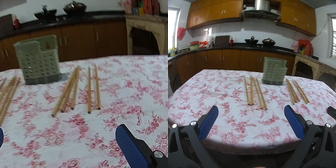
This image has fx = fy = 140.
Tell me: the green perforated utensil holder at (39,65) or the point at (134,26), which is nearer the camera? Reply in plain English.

Between the green perforated utensil holder at (39,65) and the point at (134,26), the one closer to the camera is the green perforated utensil holder at (39,65).

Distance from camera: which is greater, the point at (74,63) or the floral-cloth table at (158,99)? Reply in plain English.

Of the point at (74,63) and the floral-cloth table at (158,99), the more distant from the viewpoint is the point at (74,63).

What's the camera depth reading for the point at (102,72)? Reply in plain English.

The estimated depth of the point at (102,72) from the camera is 481 mm.

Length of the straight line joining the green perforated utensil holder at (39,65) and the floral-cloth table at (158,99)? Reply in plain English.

The estimated distance from the floral-cloth table at (158,99) to the green perforated utensil holder at (39,65) is 362 mm.

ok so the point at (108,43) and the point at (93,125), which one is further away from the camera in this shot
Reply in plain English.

In this photo, of the point at (108,43) and the point at (93,125), the more distant one is the point at (108,43).

